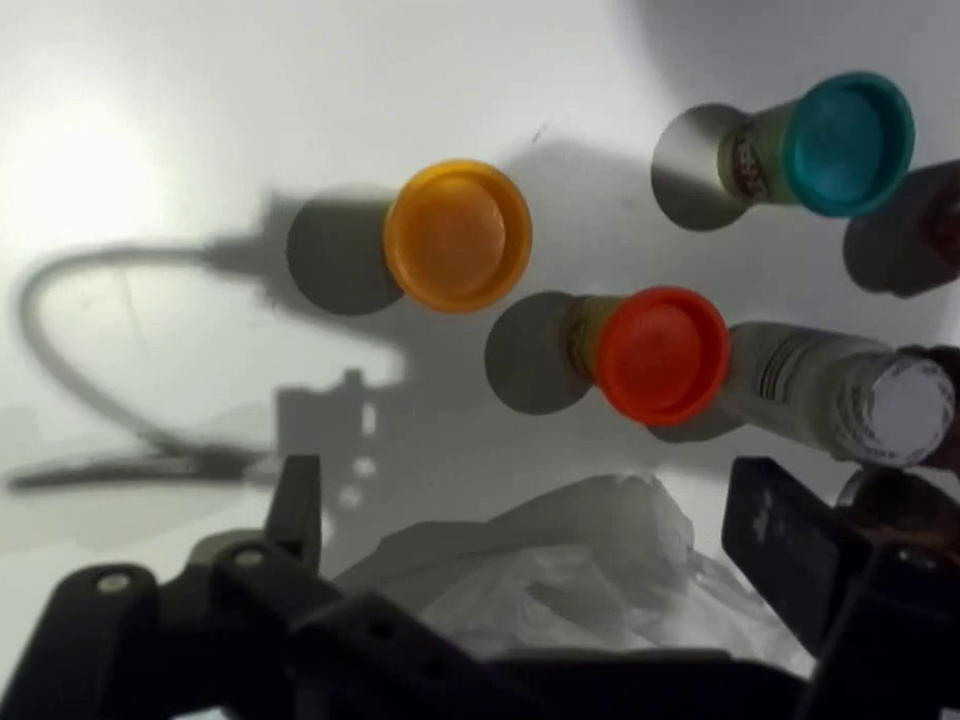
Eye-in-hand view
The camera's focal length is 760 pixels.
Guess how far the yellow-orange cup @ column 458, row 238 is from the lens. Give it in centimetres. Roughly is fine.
26 cm
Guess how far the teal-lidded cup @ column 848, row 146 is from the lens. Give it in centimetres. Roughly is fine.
28 cm
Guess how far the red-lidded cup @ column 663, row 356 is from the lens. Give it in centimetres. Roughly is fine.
28 cm
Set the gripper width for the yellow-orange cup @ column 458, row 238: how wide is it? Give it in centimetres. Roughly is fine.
5 cm
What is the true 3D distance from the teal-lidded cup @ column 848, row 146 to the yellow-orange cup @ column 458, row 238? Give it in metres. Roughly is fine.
0.15 m
